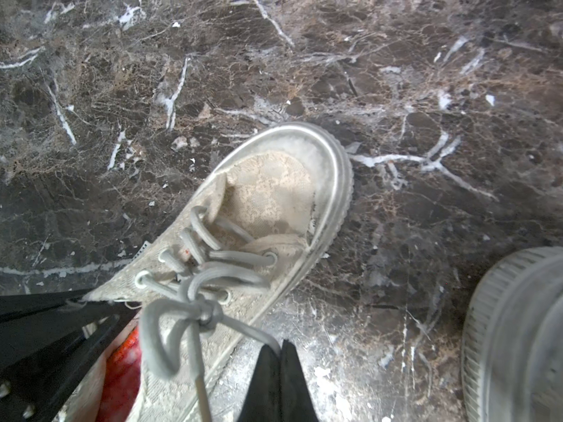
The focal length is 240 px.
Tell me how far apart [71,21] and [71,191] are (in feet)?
0.64

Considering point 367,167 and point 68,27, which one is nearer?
point 367,167

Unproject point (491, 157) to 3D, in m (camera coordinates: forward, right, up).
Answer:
(0.176, 0.151, 0.036)

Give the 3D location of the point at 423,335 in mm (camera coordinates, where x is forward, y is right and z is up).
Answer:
(165, 98, -81)

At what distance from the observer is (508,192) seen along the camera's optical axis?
0.560 ft

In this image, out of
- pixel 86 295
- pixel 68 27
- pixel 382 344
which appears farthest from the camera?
pixel 68 27

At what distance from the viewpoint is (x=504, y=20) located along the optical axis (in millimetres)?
190

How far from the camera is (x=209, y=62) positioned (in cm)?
23.2

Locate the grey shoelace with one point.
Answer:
(196,310)

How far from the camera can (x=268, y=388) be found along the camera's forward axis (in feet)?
0.23

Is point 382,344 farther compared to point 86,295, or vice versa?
point 382,344

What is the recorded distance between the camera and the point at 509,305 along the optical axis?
0.13 metres

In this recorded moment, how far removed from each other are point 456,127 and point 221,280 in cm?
19.7

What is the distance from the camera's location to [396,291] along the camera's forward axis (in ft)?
0.57

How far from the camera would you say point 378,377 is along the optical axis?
6.51 inches

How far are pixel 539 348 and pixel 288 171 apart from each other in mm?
149

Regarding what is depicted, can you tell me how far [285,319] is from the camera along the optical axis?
182 mm

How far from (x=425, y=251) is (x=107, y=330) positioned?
0.21 m
